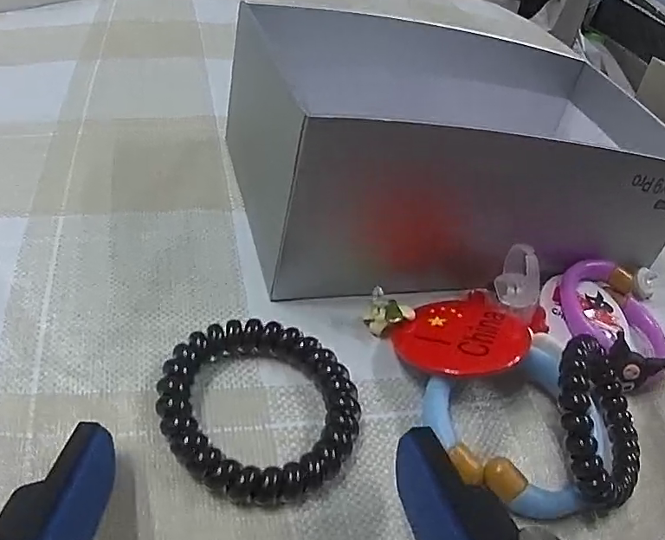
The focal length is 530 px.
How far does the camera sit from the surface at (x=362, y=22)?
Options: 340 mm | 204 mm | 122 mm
204 mm
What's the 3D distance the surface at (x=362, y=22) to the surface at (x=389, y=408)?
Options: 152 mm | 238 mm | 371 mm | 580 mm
152 mm
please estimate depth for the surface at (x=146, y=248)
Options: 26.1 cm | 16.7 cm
16.7 cm
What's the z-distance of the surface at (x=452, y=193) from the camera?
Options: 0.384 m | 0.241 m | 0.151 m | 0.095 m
0.151 m
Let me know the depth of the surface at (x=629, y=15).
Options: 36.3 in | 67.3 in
67.3 in
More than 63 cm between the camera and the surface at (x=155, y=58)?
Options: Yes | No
No
